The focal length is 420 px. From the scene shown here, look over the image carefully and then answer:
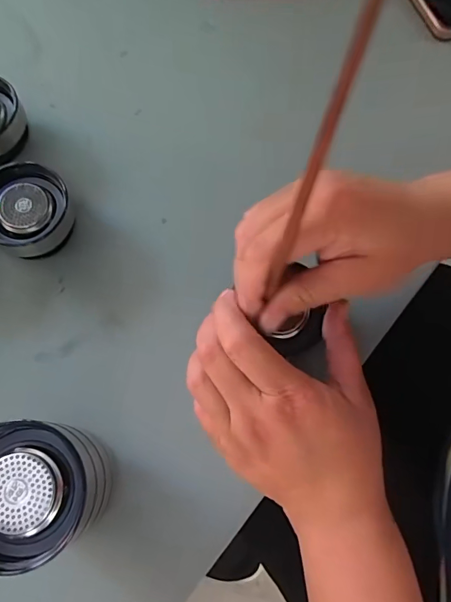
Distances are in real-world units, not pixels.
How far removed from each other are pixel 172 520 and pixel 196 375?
0.106 metres

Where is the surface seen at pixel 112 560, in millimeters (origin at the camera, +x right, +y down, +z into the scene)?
(-74, 169, 254)

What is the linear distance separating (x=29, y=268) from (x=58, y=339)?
63 mm

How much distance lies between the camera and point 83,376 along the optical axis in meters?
0.294

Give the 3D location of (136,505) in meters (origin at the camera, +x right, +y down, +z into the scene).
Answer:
(-0.060, 0.139, 0.269)

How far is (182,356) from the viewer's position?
0.318m

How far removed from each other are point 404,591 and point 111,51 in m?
0.465

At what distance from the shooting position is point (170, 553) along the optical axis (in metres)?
0.257

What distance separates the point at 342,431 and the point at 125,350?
163mm

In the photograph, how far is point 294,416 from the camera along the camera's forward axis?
9.02 inches

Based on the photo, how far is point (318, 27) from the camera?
0.425 meters

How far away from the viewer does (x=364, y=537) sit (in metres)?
0.232

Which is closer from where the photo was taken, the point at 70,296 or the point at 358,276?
the point at 358,276

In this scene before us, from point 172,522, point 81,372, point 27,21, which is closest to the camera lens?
point 172,522

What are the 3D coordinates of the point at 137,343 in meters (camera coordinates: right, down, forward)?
(-0.067, 0.034, 0.311)

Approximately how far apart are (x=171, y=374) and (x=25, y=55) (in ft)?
1.070

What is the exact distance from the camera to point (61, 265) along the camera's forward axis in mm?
320

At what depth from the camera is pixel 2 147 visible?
0.343 meters

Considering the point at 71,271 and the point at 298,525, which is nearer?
the point at 298,525

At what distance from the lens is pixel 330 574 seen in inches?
9.02

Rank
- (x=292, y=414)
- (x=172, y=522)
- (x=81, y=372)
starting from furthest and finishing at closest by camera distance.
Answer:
(x=81, y=372), (x=172, y=522), (x=292, y=414)

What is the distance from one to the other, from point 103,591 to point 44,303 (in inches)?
7.96

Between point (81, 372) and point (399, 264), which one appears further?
point (81, 372)
